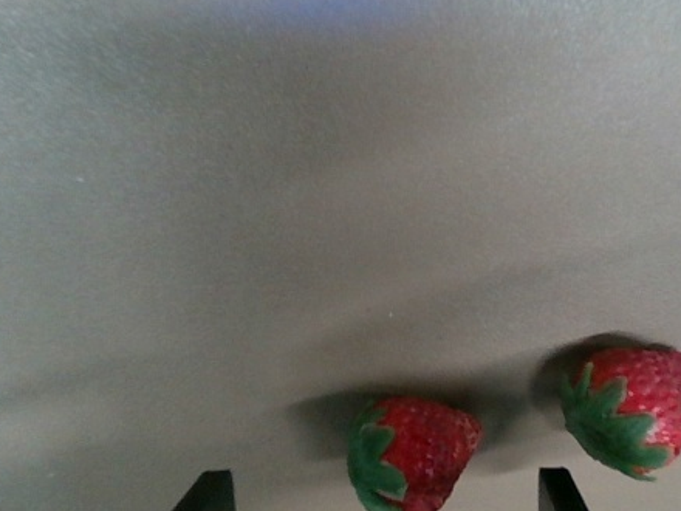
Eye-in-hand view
distance from fingertips to the strawberry seen at (410, 451)?
1.0 inches
